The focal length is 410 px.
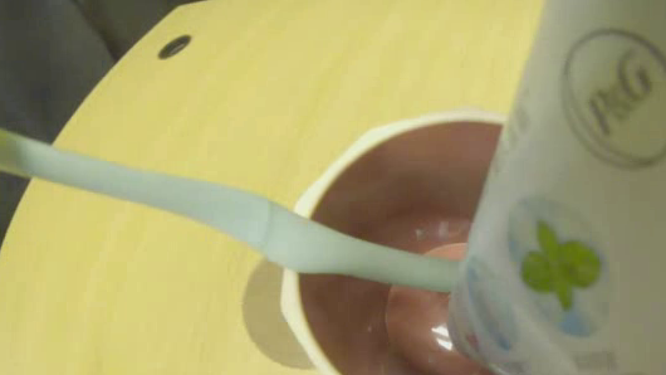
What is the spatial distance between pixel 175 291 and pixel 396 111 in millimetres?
213

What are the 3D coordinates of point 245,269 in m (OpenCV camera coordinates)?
(-0.059, 0.057, 0.252)

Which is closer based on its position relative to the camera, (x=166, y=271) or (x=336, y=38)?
(x=166, y=271)

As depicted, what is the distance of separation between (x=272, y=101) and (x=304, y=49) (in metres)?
0.07

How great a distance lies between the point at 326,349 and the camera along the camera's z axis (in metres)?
0.08

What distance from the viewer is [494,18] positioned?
0.32 meters

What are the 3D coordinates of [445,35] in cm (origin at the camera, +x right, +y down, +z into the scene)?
(8.7, -15.1, 32.1)

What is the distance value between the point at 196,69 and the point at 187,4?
0.22 meters

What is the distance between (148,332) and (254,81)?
0.821ft

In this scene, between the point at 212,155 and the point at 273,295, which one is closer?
the point at 273,295

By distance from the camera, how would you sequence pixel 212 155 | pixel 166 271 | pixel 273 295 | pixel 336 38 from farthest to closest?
pixel 336 38 → pixel 212 155 → pixel 166 271 → pixel 273 295

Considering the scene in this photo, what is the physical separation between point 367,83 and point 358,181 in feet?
0.75

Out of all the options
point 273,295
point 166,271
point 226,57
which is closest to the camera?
point 273,295

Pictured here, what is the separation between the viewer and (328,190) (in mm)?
94

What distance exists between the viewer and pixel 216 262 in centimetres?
26.3

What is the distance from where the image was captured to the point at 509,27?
0.31m

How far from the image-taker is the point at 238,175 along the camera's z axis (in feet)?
0.98

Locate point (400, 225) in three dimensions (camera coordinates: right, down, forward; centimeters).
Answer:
(2.0, 1.3, 11.9)

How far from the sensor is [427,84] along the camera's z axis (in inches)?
11.47

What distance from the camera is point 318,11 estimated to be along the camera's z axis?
40.2 centimetres

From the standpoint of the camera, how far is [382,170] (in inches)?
3.99

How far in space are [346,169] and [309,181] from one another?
0.586 feet

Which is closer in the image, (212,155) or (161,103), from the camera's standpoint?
(212,155)
